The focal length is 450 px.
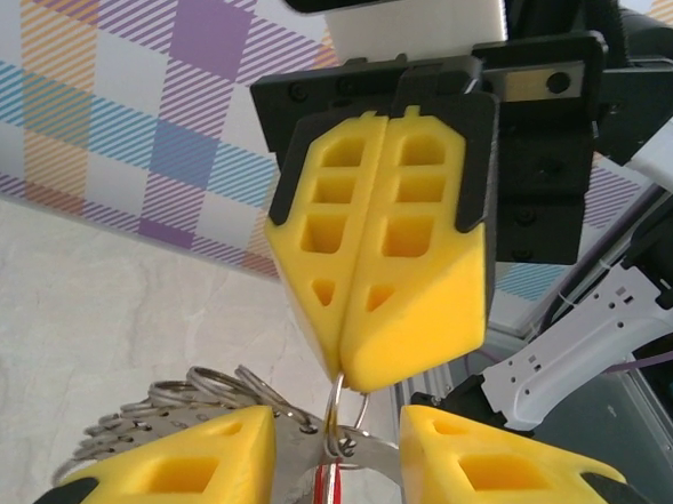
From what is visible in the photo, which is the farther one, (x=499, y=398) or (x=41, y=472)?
(x=499, y=398)

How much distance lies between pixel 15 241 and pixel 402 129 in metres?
0.634

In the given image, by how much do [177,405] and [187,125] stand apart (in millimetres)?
587

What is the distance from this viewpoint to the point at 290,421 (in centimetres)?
10.7

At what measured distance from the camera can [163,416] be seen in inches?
4.45

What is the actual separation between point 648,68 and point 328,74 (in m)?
0.154

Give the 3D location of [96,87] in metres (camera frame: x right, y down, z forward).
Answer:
(-0.323, -0.221, 0.600)

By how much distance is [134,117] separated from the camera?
625mm

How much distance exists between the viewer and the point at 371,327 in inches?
3.36

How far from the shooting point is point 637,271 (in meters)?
0.402

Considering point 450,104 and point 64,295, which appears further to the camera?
point 64,295

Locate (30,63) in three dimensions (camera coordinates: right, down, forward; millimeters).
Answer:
(-399, -246, 581)

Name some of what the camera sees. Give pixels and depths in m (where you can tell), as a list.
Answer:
- small split ring (334, 416)
- silver key (301, 455): 0.106 m

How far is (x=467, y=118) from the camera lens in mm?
105

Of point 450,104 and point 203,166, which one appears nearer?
point 450,104

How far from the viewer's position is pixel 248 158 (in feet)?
2.174

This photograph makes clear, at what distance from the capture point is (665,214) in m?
0.389

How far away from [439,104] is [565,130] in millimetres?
45
